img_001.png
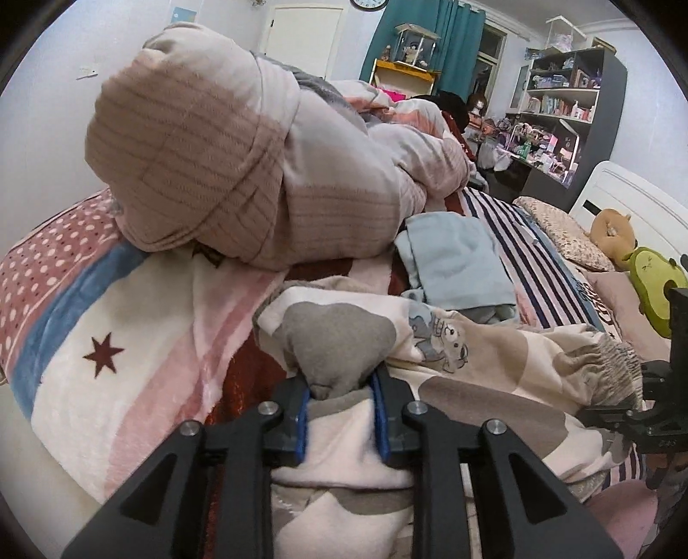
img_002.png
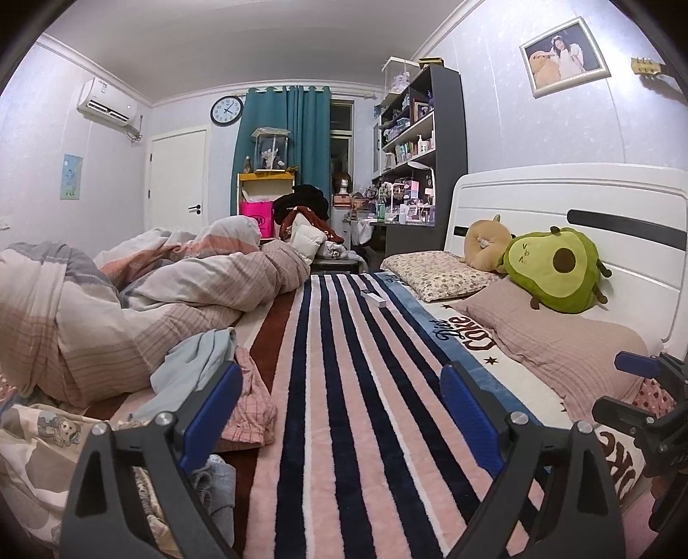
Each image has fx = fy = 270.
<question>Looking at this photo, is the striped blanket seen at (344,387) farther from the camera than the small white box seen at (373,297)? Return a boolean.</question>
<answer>False</answer>
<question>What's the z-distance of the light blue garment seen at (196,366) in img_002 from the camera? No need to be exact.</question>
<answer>0.35 m.</answer>
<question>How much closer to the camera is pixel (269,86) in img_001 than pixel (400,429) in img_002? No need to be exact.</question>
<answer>0.16 m.</answer>
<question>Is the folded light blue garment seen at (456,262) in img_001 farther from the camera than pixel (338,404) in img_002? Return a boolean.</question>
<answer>False</answer>
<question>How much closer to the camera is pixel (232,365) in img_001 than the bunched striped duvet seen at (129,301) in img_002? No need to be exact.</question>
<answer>0.25 m.</answer>
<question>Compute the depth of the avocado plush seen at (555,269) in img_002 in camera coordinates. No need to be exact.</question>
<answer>0.62 m.</answer>
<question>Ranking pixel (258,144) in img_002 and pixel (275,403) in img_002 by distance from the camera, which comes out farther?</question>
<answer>Pixel (258,144) in img_002.</answer>
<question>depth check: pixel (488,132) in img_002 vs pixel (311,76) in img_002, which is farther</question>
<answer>Pixel (311,76) in img_002.</answer>
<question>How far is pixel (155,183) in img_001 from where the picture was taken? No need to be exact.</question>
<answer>0.17 m.</answer>
